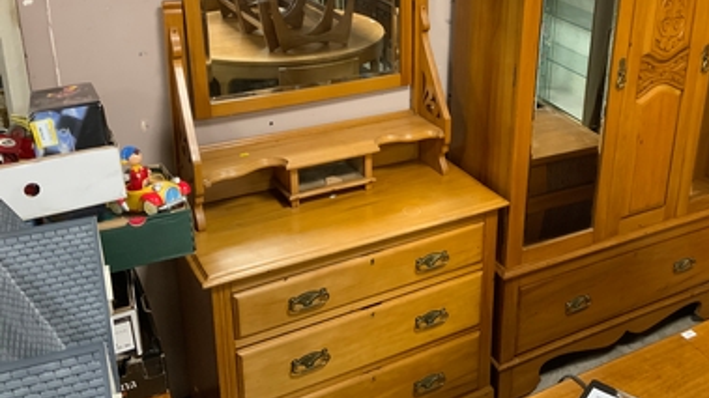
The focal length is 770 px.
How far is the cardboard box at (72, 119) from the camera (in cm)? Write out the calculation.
Edge pixels: (29, 117), (106, 117)
Physical span ≈ 14.5 cm
Span in pixels = 106 - 29 = 77 px
Depth = focal length * physical span / span in pixels = 770 * 14.5 / 77 = 145.0 cm
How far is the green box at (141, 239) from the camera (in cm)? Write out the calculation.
Edge pixels: (101, 245), (194, 228)
Physical span ≈ 18.4 cm
Span in pixels = sqrt((194 - 101)^2 + (245 - 228)^2) = 95 px
Depth = focal length * physical span / span in pixels = 770 * 18.4 / 95 = 149.1 cm
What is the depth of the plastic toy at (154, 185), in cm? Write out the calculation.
Edge pixels: (125, 186), (190, 186)
Physical span ≈ 13.2 cm
Span in pixels = 190 - 125 = 65 px
Depth = focal length * physical span / span in pixels = 770 * 13.2 / 65 = 156.4 cm
